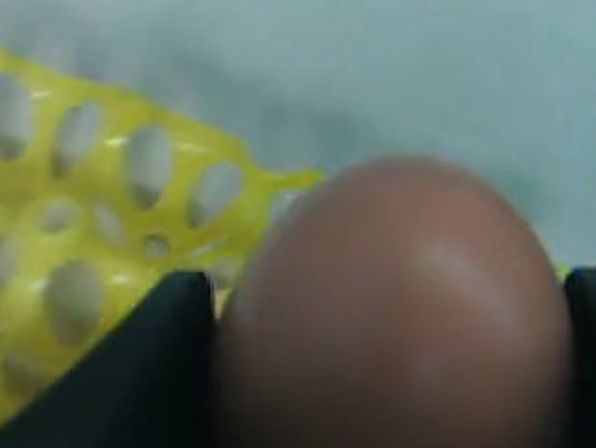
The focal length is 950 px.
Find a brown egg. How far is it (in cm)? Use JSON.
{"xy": [398, 364], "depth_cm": 9.5}
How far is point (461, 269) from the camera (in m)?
0.100
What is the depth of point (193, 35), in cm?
37.2
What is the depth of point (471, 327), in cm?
9.7
